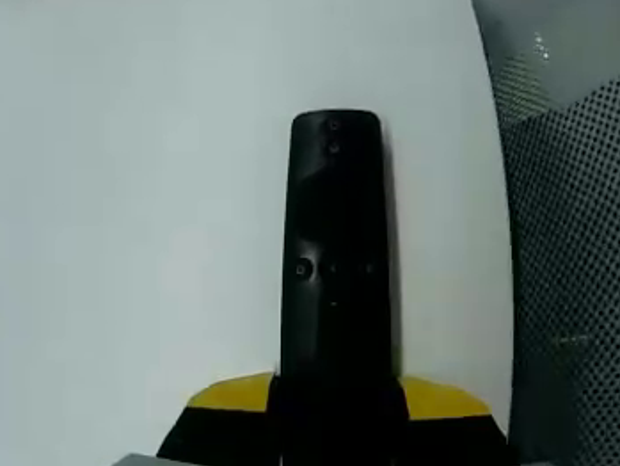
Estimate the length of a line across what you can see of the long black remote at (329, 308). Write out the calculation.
True size: about 3.4 cm
Edges: (283, 308), (389, 308)
Size in pixels = 389 - 283 = 106 px
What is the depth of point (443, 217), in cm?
14.8
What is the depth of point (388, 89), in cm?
17.6
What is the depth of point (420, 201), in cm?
15.1
